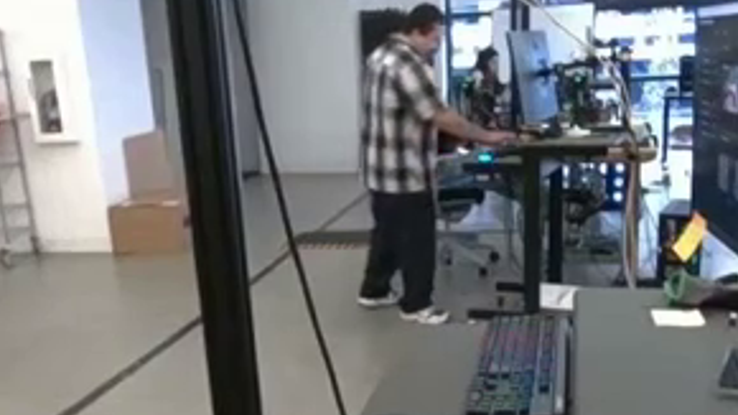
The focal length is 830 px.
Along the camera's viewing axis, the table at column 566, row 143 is 3.68 meters out.
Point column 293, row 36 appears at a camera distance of 6.32 meters.
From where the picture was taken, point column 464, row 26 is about 5.83 meters away.
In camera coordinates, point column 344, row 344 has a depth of 4.02 meters.
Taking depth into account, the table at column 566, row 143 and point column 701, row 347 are 2.50 meters apart.
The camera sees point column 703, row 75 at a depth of 1.38 meters.
